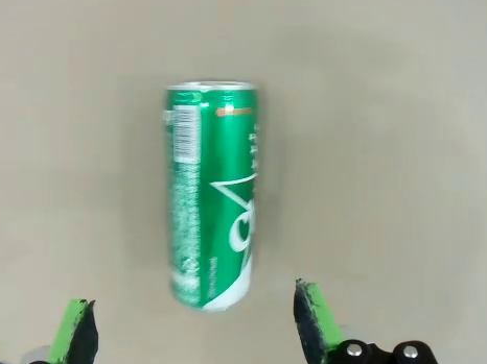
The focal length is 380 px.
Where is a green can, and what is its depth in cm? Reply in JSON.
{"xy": [211, 116], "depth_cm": 18.9}
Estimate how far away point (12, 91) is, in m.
0.246
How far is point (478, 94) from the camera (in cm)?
20.0
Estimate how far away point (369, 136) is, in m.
0.222
